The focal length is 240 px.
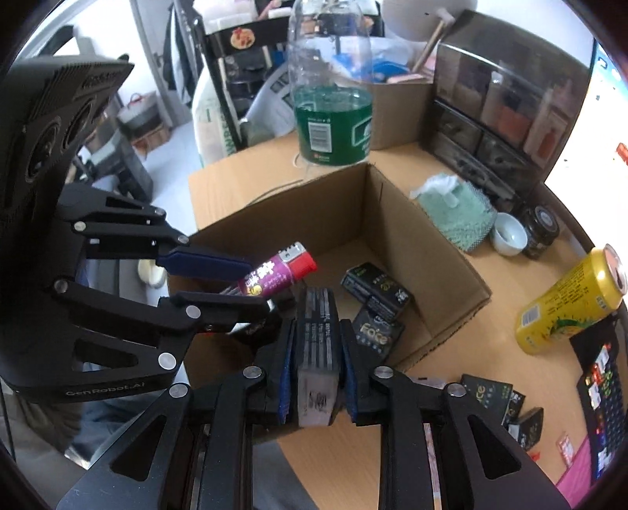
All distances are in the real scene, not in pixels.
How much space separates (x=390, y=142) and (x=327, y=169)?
0.783ft

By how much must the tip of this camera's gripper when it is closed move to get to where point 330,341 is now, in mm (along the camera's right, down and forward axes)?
(6, -4, -33)

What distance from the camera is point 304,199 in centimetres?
20.9

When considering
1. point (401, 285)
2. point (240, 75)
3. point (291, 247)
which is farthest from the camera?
point (240, 75)

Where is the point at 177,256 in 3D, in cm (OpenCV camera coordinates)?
(-7.1, -0.4, 11.3)

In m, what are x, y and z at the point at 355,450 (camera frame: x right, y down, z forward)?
(0.041, 0.182, 0.182)

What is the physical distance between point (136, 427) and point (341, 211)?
0.777 feet

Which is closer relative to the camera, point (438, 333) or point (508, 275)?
point (438, 333)

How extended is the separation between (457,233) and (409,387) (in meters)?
0.279

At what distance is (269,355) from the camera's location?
92 mm

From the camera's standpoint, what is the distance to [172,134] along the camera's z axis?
2103mm

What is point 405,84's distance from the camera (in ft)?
0.950

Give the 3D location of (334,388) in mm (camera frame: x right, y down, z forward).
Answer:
(9, 49, 86)

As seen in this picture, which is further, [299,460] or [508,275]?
[508,275]

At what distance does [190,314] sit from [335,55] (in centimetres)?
43.6

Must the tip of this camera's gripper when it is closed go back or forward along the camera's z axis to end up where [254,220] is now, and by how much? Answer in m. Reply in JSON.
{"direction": "forward", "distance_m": 0.073}

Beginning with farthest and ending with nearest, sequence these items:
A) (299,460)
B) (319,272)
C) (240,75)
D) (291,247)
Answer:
(240,75) → (319,272) → (299,460) → (291,247)

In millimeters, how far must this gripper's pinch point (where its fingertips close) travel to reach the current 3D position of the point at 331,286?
137

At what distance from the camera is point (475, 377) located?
0.183m

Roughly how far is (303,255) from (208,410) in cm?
9.4

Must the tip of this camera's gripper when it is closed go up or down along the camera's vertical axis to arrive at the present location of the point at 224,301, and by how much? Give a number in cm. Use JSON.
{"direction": "up", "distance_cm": 1.9}

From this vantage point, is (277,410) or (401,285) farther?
(401,285)

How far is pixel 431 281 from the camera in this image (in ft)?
0.629

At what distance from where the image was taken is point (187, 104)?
36.82 inches

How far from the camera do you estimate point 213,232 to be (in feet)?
0.617

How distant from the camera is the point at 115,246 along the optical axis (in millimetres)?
94

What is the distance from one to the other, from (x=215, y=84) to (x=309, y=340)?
0.474m
